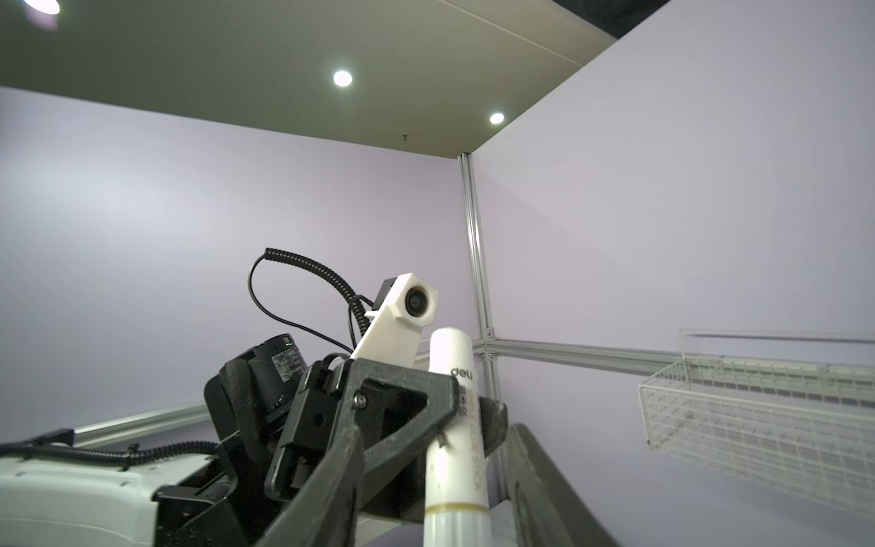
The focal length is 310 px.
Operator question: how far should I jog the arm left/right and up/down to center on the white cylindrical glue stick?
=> 1 cm to the right, 3 cm down
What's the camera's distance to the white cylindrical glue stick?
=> About 11 cm
